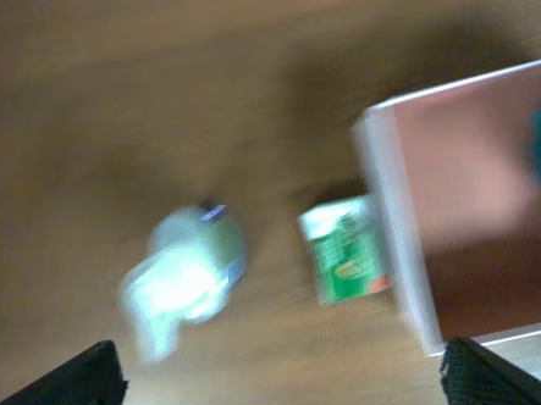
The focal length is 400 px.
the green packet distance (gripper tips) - 0.267m
